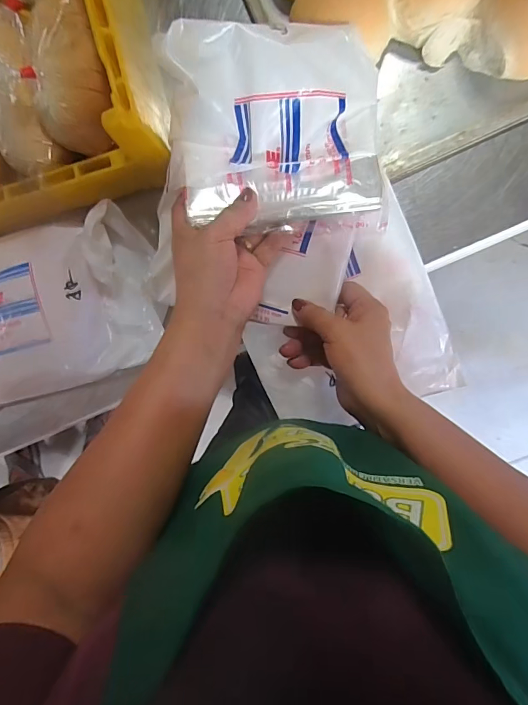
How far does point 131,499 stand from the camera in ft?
0.862

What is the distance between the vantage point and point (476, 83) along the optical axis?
38.1 centimetres

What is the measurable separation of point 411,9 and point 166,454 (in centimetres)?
41.7

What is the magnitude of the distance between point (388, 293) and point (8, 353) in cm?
37.2

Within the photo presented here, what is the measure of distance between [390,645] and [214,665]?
67 millimetres

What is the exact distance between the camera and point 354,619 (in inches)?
6.57

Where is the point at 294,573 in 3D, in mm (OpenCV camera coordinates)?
(13, 96, 180)

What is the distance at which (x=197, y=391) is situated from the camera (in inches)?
11.47

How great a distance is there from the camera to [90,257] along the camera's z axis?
0.394 m

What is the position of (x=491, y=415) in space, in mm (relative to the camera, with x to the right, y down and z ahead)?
(583, 161, 1061)

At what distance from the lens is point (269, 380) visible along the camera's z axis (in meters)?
0.421

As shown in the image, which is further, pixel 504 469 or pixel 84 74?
pixel 84 74

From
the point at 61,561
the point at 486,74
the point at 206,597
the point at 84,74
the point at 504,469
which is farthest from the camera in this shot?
the point at 486,74

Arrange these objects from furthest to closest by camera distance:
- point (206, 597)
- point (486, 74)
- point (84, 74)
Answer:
point (486, 74) > point (84, 74) > point (206, 597)

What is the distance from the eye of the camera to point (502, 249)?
101.1cm

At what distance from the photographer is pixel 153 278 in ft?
1.235

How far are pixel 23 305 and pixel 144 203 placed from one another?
0.152 meters

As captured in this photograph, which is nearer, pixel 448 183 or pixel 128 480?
pixel 128 480

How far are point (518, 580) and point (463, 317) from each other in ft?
3.190

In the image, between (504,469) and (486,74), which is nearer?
(504,469)

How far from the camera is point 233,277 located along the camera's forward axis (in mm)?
308

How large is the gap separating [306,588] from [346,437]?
0.485ft

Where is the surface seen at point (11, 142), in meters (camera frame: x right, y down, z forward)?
(-0.211, -0.175, 0.346)
